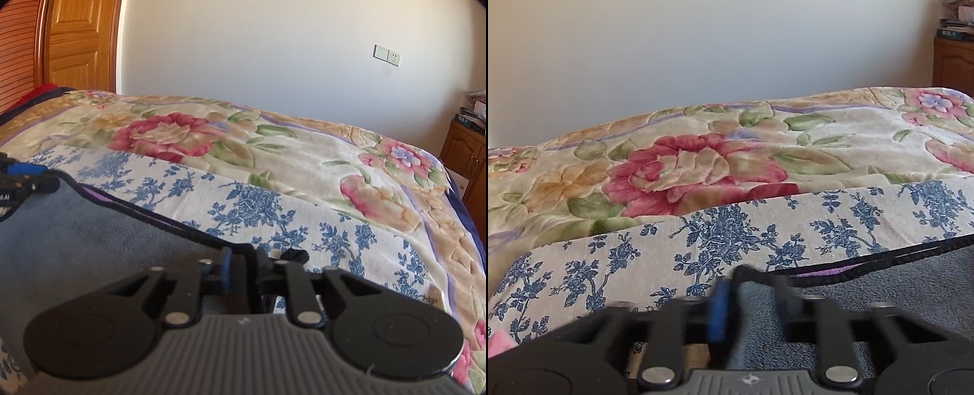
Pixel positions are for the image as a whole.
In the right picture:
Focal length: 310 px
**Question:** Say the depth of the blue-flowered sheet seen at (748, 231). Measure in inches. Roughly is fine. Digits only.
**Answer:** 11

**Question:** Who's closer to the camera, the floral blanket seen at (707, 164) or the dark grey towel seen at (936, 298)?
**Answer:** dark grey towel

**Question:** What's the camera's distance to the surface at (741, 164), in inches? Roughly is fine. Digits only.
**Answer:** 18

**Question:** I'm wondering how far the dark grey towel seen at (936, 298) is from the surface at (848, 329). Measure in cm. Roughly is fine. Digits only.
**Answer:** 14

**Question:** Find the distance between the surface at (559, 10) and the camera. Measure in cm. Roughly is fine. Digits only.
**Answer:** 109

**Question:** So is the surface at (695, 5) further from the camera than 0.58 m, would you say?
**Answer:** yes

